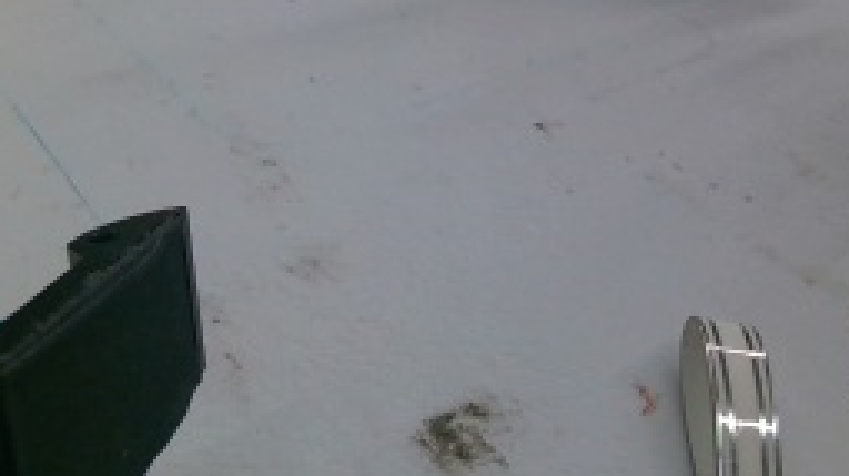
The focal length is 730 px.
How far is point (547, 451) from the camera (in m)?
0.187
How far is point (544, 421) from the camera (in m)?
0.193
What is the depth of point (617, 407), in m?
0.201
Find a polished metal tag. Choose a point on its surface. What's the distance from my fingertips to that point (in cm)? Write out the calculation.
Where the fingertips would meet: at (517, 250), depth ≈ 11.4 cm
Polished metal tag: at (730, 471), depth ≈ 17.3 cm
Ahead = object depth − fingertip depth = 17.3 − 11.4 = 5.9 cm
Right of the fingertips ≈ 5.6 cm
Down from the fingertips ≈ 5.7 cm
Total distance = √(ahead² + right² + down²) = √(5.9² + 5.6² + 5.7²) = 9.9 cm
